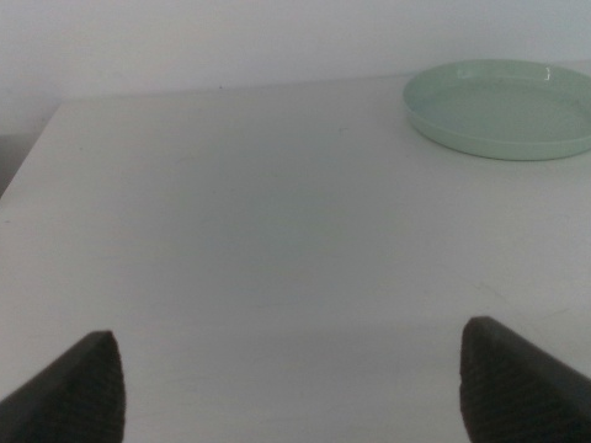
the mint green bowl located at 515,110 z distance from camera = 0.538 m
the surface at 548,414 camera depth = 0.086 m
the surface at 172,204 observed depth = 0.425 m
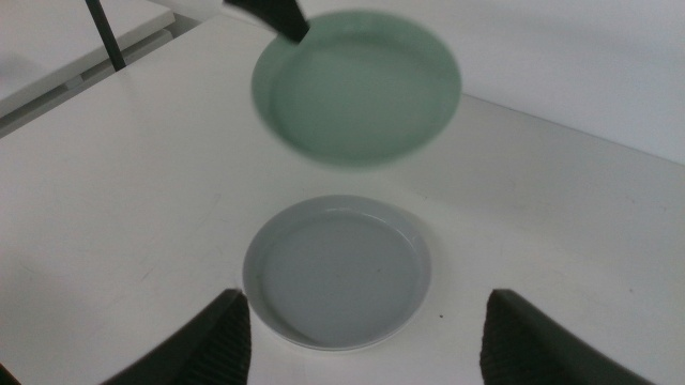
the surface at 539,282 z distance from camera = 0.480 m
the green bowl located at 359,87 camera depth = 0.428 m
the surface at 413,101 observed depth = 0.421 m
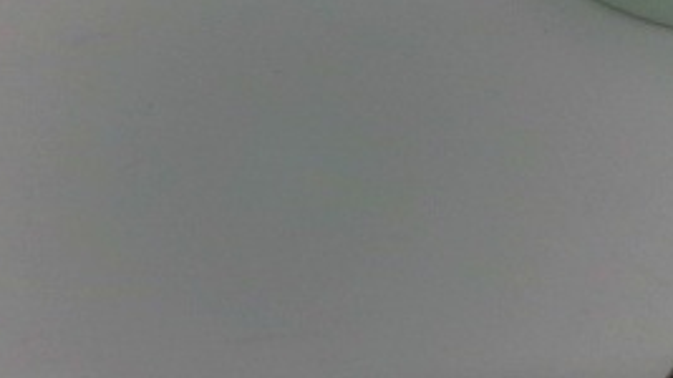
the surface at 71,104 z distance from camera = 0.439 m
the surface at 152,147 camera depth = 0.412 m
the surface at 218,51 observed depth = 0.470 m
